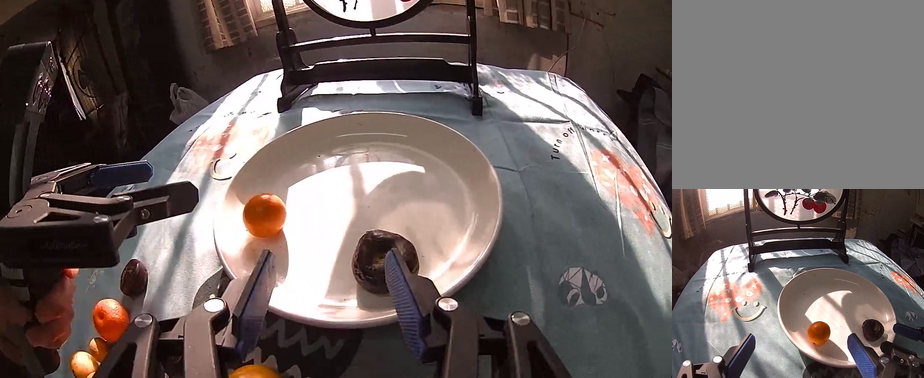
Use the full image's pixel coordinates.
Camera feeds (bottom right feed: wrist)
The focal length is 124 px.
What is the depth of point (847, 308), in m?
0.267
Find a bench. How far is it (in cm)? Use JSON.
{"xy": [700, 333], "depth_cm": 19.7}
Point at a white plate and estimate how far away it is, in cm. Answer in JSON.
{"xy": [801, 284], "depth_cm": 29.7}
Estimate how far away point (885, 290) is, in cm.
31.5
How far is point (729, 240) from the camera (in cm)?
83.0
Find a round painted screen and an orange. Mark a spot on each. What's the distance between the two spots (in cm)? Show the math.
Round painted screen: pixel (801, 194), depth ~ 29.2 cm
Orange: pixel (818, 335), depth ~ 18.5 cm
Difference across the image ~ 39.6 cm
Depth difference = 29.2 - 18.5 = 10.7 cm
Straight-line distance = sqrt(difference across the image**2 + depth difference**2) = sqrt(39.6**2 + 10.7**2) = 41.0 cm
